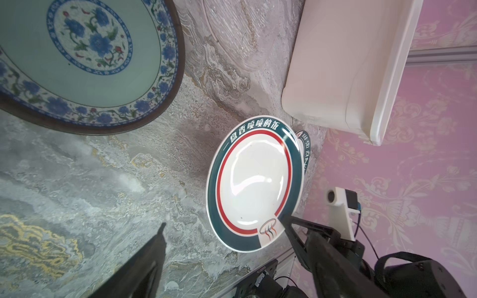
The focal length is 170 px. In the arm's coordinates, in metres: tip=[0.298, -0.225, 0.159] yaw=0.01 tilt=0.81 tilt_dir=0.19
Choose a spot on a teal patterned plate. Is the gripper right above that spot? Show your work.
Teal patterned plate: at (85, 59)
Going straight down, the gripper lands at: (140, 163)
Gap right in the picture ≈ -0.026 m
Gap up in the picture ≈ 0.098 m
Picture right, in the arm's axes = (cos(yaw), sin(yaw)) = (cos(0.01), sin(0.01)) = (1.000, 0.010)
Picture up, in the arm's axes = (-sin(yaw), cos(yaw)) = (-0.010, 1.000)
Move = gap right * picture right + gap up * picture up = -0.026 * (1.000, 0.010) + 0.098 * (-0.010, 1.000) = (-0.027, 0.098) m
Goal = tip + move = (0.298, -0.225) + (-0.027, 0.098) = (0.271, -0.127) m
Length of the move = sqrt((-0.027)^2 + 0.098^2) = 0.102 m
Lined up (within 0.02 m)? 0.102 >= 0.02, so no
